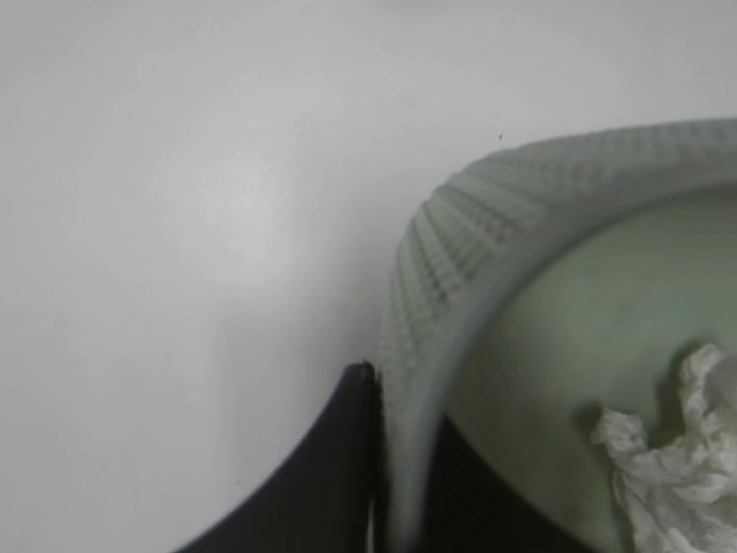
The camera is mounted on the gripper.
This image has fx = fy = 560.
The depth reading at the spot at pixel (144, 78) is 22.5 centimeters.
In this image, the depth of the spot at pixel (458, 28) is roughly 23.1 centimeters.
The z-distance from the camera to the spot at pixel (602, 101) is 23.3 centimeters.
